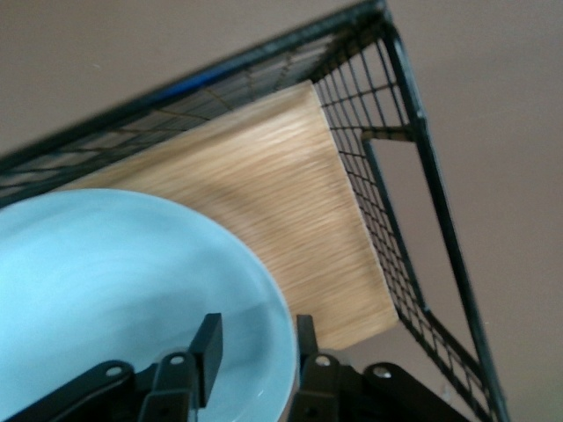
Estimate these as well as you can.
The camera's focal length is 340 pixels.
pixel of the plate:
(131, 280)
